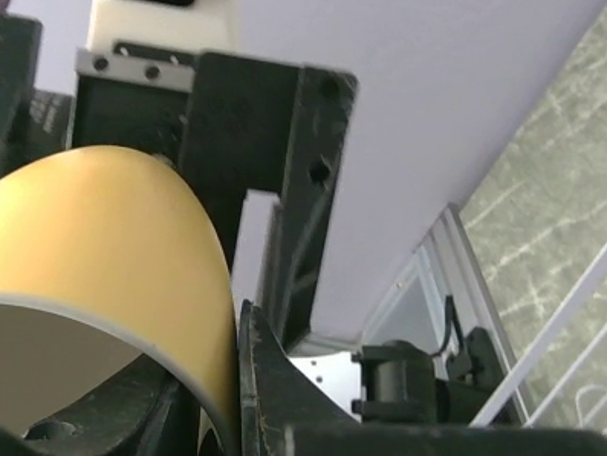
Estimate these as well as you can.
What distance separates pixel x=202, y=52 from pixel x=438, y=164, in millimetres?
570 millimeters
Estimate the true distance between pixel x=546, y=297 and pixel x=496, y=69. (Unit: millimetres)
258 millimeters
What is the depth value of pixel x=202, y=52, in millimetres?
224 millimeters
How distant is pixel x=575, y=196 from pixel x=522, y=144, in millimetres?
123 millimeters
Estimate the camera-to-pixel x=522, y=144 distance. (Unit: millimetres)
692 millimeters
